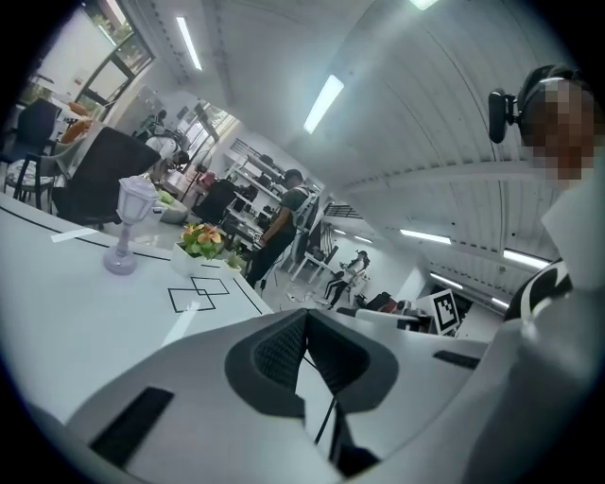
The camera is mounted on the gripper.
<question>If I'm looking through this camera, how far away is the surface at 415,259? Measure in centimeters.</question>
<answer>~388.7 centimeters</answer>
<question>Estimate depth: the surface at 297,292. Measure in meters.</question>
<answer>~2.929 meters</answer>
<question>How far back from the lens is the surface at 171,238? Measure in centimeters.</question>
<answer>~152.7 centimeters</answer>
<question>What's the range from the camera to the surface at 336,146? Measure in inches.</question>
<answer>~98.5 inches</answer>
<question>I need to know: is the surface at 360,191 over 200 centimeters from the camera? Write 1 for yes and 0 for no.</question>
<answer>1</answer>
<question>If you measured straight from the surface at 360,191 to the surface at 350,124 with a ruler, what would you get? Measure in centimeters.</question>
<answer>~163.4 centimeters</answer>
